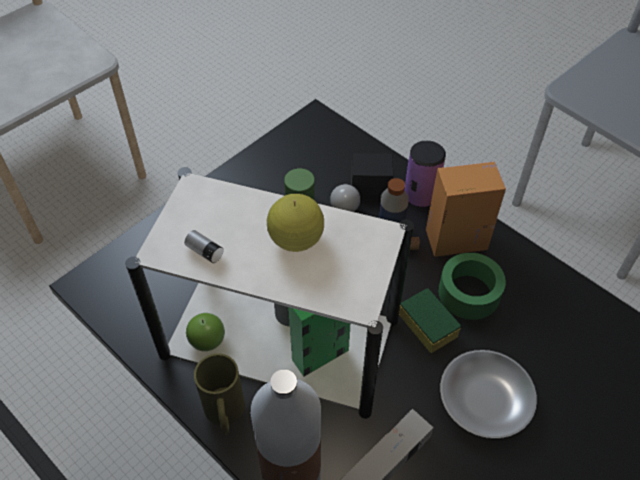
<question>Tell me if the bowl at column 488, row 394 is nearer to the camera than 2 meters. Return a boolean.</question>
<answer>true</answer>
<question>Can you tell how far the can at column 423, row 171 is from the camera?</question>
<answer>1.3 meters</answer>
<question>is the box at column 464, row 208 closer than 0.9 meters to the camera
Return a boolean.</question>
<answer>false</answer>
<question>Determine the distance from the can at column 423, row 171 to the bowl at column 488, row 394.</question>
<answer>0.4 meters</answer>
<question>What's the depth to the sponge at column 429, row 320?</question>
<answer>1.2 meters</answer>
